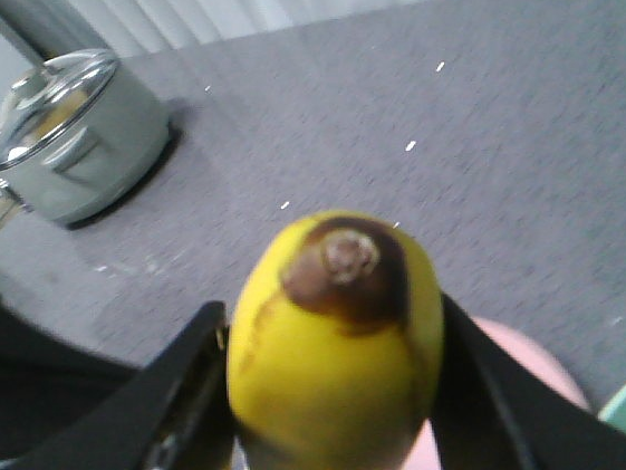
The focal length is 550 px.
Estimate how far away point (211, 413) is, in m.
0.085
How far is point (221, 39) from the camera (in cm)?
107.2
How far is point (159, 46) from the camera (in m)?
1.229
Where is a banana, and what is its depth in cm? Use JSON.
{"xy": [336, 341], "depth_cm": 7.6}
